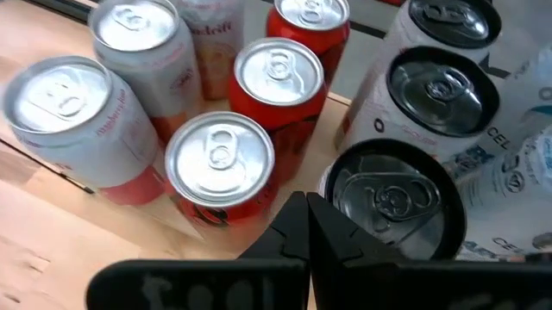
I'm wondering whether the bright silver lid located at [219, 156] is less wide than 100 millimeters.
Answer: yes
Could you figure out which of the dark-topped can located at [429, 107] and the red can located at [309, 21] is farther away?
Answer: The more distant is the red can.
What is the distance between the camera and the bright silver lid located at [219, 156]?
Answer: Somewhere near 143 millimeters.
